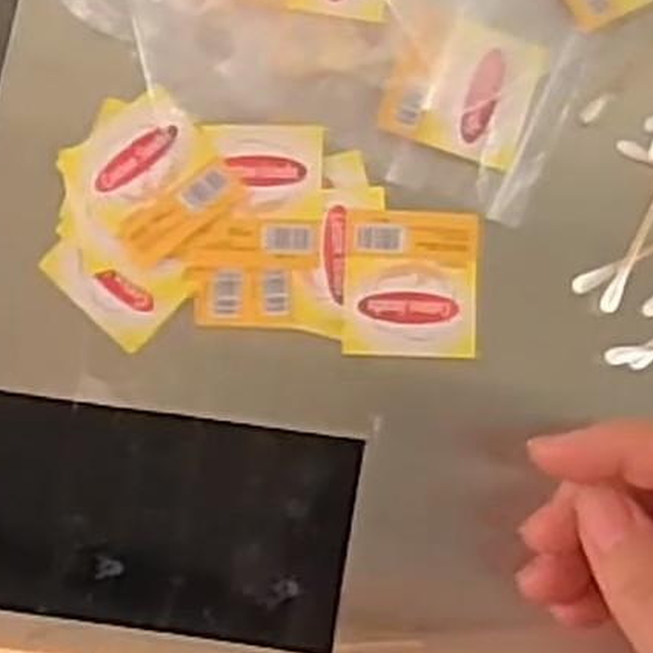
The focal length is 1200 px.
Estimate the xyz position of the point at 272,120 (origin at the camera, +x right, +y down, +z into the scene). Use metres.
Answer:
(-0.016, -0.062, 0.358)

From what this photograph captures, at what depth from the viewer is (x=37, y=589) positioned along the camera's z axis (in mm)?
351

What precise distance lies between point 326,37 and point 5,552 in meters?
0.17

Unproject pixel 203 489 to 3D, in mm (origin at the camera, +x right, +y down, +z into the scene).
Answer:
(-35, 47, 353)

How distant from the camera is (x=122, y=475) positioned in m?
0.35

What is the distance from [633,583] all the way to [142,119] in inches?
7.58

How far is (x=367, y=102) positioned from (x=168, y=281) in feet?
0.26

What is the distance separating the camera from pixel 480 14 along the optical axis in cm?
34.6

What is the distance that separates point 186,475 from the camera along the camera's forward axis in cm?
35.3

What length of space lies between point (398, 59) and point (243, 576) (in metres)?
0.16

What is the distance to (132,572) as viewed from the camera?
352 millimetres

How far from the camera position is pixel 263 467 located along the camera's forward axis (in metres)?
0.35

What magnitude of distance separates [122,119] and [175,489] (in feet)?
0.36

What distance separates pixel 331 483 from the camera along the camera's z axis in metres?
0.35

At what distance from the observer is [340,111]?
35.5 centimetres

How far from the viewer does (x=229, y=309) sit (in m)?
0.36

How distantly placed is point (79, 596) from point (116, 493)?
0.03 meters

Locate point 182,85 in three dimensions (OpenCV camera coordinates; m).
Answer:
(-0.043, -0.072, 0.355)
